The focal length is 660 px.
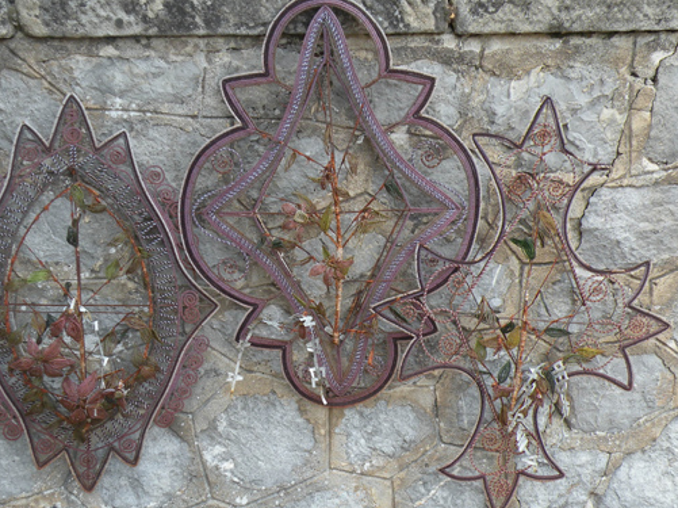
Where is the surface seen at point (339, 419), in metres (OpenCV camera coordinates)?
(0.00, 0.49, 1.93)

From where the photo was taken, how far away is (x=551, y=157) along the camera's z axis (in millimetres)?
1807

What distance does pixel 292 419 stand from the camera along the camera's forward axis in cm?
193

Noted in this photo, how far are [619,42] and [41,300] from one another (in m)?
1.74

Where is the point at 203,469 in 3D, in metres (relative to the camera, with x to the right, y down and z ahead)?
(-0.40, 0.64, 1.94)

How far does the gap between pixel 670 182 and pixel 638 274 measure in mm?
274

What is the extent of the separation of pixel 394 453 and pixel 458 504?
25cm

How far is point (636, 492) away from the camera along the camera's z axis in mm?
1941

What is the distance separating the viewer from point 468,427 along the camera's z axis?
191 cm

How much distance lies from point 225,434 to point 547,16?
1.47 m

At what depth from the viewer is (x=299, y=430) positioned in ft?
6.33

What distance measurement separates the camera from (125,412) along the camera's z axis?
185 centimetres

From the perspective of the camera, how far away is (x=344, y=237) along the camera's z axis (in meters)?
1.83

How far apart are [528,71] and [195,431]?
139 centimetres

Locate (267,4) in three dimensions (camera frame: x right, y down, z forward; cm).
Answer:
(-18, -64, 173)

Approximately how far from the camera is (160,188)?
1.80 m

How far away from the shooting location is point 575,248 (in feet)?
6.09

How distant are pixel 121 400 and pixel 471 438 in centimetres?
98
